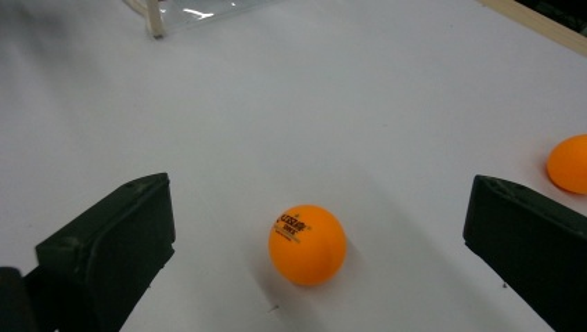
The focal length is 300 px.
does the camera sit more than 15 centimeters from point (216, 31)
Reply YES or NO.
YES
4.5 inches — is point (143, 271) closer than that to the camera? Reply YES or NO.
YES
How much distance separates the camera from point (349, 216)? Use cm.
Approx. 18.7 centimeters
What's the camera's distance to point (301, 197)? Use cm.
Approx. 19.2 centimeters
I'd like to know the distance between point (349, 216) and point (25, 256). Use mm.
Approx. 181 millimeters
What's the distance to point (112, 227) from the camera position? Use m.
Approx. 0.060 meters
